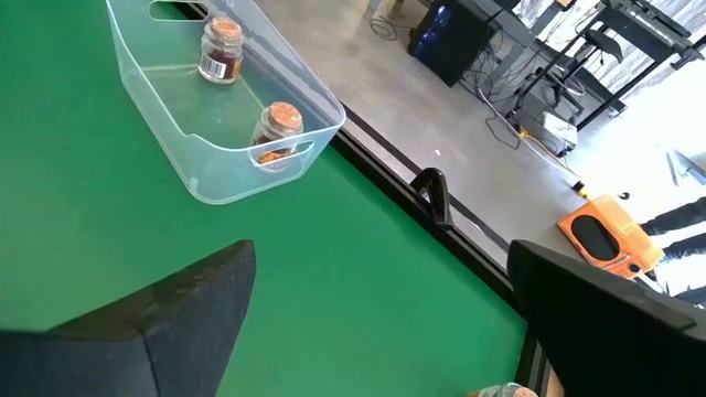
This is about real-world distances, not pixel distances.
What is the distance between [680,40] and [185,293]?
3.549m

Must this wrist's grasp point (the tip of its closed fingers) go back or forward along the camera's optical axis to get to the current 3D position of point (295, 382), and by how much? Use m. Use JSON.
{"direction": "forward", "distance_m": 0.143}

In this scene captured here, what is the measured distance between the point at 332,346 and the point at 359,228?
4.74 inches

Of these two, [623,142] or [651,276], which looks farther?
[623,142]

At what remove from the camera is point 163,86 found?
359mm

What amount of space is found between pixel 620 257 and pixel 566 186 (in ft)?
2.163

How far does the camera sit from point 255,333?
260 millimetres

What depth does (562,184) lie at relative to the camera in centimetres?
243.6

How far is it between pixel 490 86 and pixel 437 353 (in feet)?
9.276

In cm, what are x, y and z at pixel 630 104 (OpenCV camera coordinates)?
(276.7, -96.2, 353.5)

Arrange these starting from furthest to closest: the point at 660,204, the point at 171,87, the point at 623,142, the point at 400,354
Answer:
1. the point at 623,142
2. the point at 660,204
3. the point at 171,87
4. the point at 400,354

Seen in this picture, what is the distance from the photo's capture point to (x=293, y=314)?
0.280 m

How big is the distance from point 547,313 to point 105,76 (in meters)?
0.403

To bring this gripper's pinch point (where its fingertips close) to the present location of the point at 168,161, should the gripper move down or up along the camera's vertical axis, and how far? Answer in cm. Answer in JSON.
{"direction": "up", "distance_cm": 5.3}

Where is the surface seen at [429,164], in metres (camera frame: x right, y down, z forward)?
(0.411, -0.191, 1.916)

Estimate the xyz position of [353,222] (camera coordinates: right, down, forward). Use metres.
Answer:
(0.001, 0.022, 0.362)

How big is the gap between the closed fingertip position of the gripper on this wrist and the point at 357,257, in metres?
0.232

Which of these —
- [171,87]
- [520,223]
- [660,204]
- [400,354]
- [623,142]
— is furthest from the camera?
[623,142]

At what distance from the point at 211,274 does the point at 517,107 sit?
9.745 ft

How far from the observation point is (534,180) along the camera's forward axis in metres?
2.313

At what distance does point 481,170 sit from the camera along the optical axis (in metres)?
2.102

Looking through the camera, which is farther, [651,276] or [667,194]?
[667,194]

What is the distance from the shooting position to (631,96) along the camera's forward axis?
3499 millimetres

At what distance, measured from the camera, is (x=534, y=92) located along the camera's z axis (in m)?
2.921

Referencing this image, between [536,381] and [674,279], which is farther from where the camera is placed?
[674,279]

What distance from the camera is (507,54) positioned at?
2.647 meters

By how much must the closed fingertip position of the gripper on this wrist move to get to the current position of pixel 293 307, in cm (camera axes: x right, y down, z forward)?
(-5.7, 6.6, 17.5)
